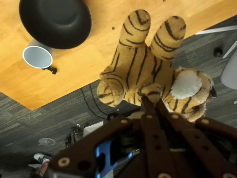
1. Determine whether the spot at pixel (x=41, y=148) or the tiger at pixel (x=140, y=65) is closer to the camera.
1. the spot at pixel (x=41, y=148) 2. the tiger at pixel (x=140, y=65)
2
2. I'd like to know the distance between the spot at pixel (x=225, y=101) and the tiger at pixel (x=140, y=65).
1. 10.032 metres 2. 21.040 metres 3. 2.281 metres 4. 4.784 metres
3
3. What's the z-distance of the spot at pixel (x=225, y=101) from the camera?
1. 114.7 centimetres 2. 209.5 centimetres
2
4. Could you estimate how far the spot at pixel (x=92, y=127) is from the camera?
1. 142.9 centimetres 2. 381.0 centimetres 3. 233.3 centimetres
3
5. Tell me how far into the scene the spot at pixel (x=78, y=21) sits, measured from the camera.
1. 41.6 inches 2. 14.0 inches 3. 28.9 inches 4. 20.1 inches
4
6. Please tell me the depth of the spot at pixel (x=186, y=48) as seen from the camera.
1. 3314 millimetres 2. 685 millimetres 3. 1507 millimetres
3
